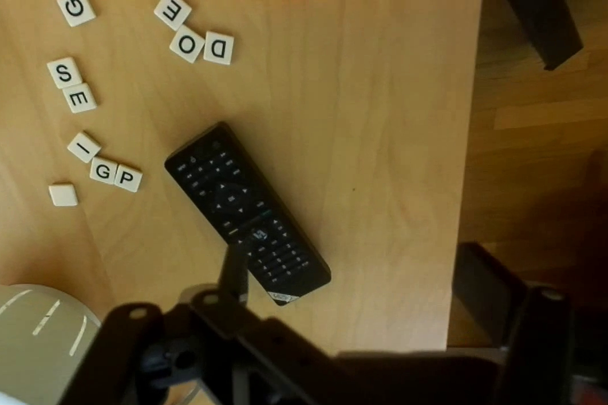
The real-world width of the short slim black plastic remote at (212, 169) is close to 5.5 cm.
